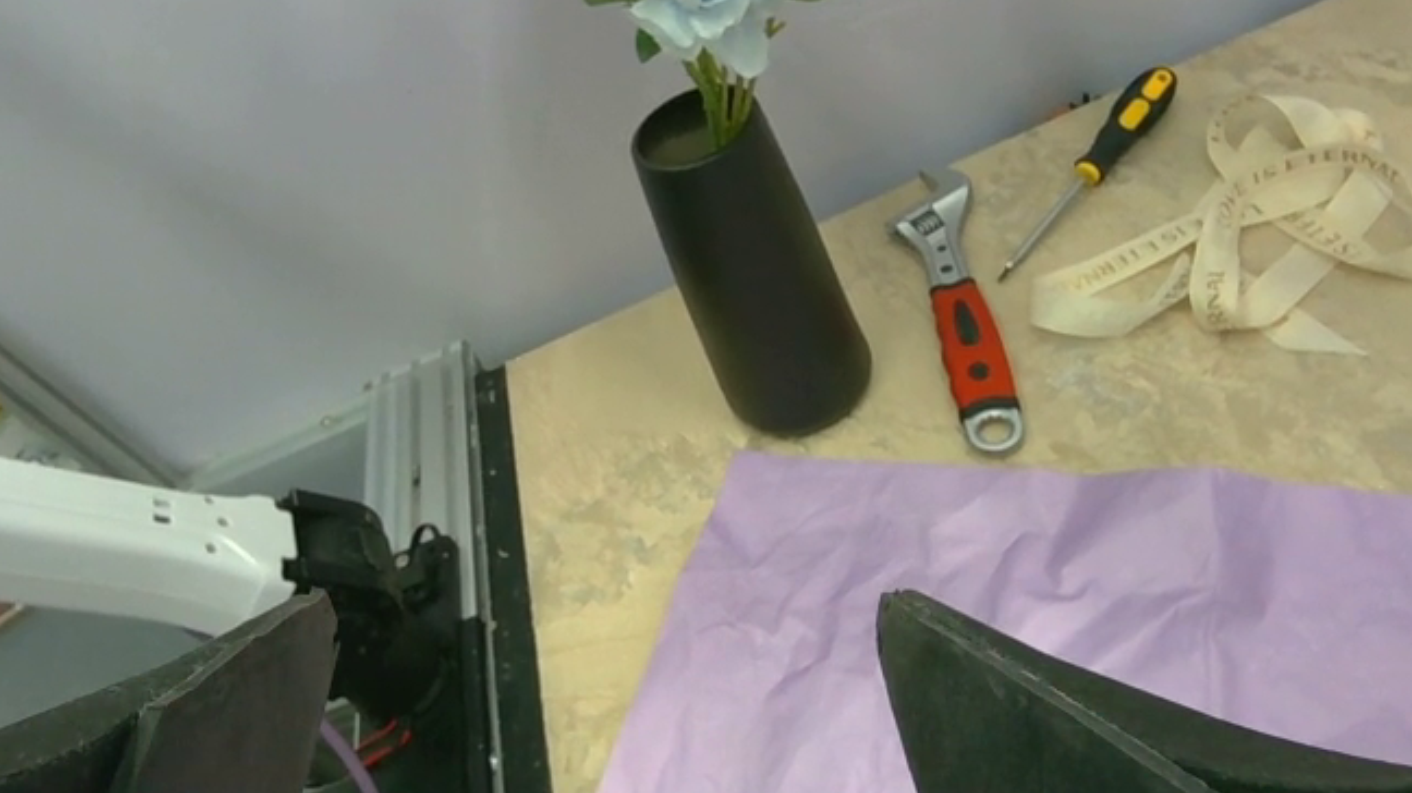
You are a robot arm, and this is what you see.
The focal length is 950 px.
Prompt: To stack the vase located at (735, 223) on top of the cream ribbon located at (1312, 179), which way across the picture must the vase located at (735, 223) be moved, right or left?
Response: right

Prompt: Taking x to grow rightward, would the offset dx = x_object - x_centre for the cream ribbon located at (1312, 179) be negative or positive?
Response: positive

Prompt: Moving leftward in the image from the vase located at (735, 223), is the gripper heading away from or toward the screwdriver located at (1138, 107)?
Response: away from

Prompt: With col = 1 - int(2 * x / width), which index would the paper located at (1312, 608) get, column 1 or column 0?
Response: column 0

